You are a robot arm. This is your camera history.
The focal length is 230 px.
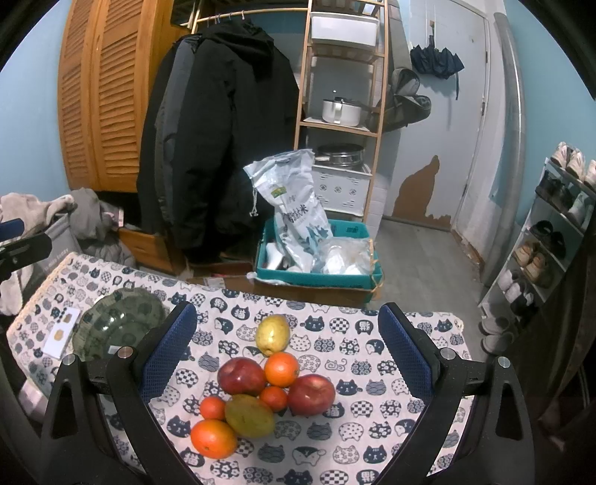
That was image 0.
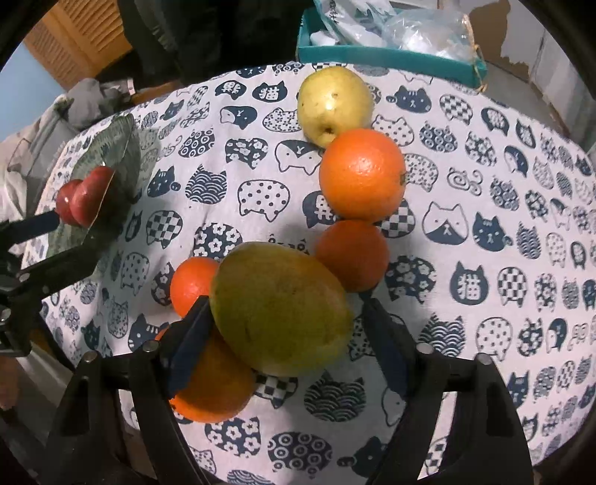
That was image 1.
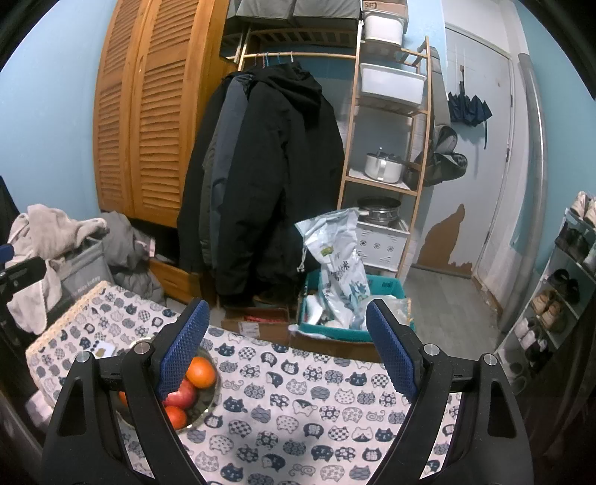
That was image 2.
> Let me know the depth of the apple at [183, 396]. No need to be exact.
0.31 m
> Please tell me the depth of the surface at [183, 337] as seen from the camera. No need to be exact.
0.08 m
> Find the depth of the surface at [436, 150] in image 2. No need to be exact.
0.70 m
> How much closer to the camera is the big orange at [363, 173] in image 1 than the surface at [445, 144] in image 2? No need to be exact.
0.57 m
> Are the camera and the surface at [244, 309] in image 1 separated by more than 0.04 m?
Yes
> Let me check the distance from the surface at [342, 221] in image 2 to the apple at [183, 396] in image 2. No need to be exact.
0.62 m
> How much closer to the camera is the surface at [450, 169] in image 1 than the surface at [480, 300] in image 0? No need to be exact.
0.81 m
